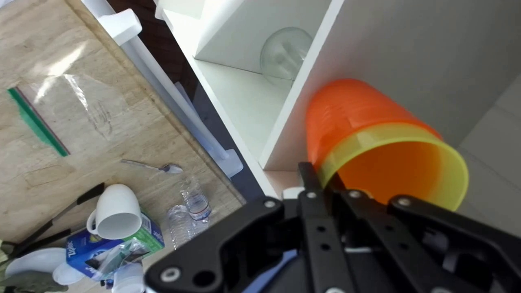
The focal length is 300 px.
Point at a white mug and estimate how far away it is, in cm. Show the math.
Pixel: (116, 214)
Opposite edges: (97, 203), (140, 226)
Size in pixels = √((140 - 97)² + (226 - 203)²) = 49 px
Real size ≈ 11.1 cm
Distance from the camera = focal length · real size / size in pixels = 300 · 11.1 / 49 = 68.0 cm
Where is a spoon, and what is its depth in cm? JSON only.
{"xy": [171, 168], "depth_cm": 77.7}
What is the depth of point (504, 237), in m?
0.099
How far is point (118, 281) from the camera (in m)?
0.825
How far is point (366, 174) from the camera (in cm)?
21.2
